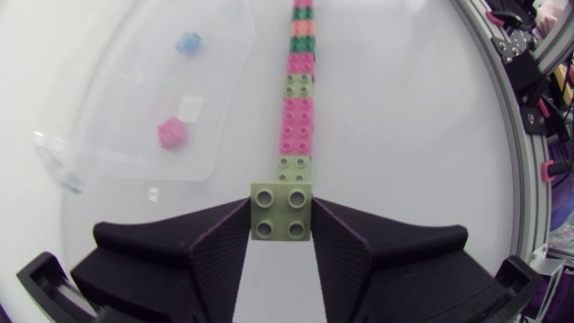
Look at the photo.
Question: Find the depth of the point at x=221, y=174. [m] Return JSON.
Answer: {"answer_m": 0.240}

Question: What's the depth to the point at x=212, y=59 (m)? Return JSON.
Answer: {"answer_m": 0.281}

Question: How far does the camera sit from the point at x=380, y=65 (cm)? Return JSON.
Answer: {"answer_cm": 23.4}

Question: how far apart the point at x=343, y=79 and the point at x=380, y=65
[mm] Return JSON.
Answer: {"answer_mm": 56}

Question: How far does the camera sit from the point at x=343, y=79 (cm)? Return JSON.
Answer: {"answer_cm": 23.8}

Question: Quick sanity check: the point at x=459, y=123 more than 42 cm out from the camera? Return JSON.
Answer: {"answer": false}

